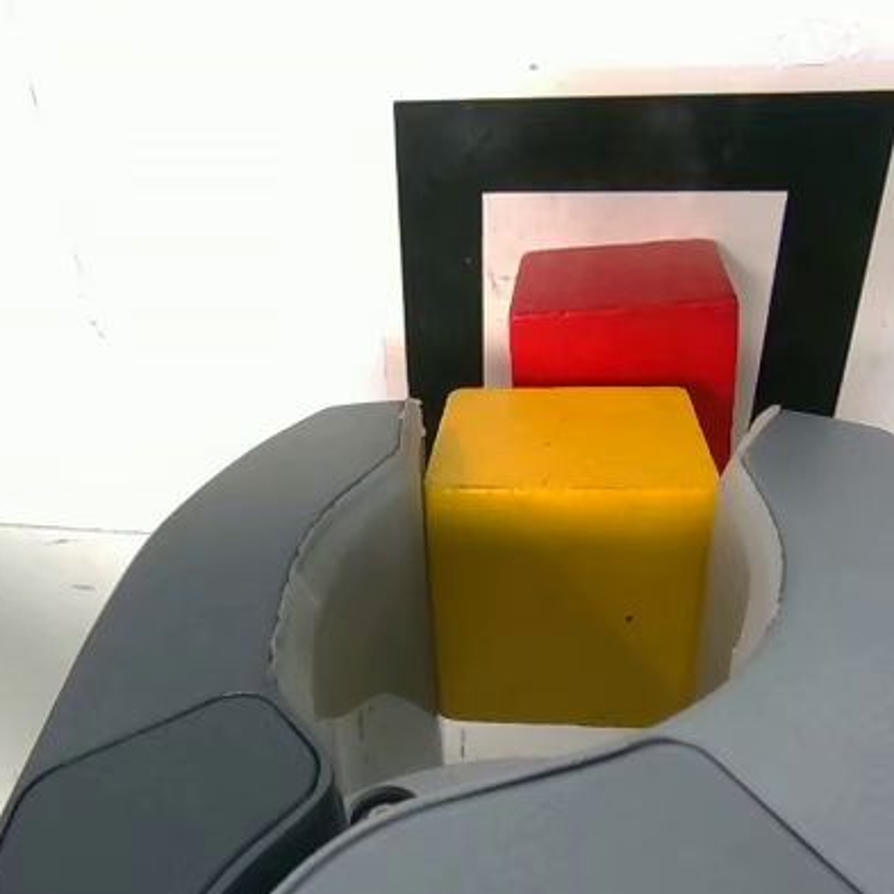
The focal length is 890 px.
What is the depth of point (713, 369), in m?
0.155
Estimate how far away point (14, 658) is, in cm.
28.4
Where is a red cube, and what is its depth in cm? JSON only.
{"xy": [626, 317], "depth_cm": 15.3}
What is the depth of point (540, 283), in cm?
17.2
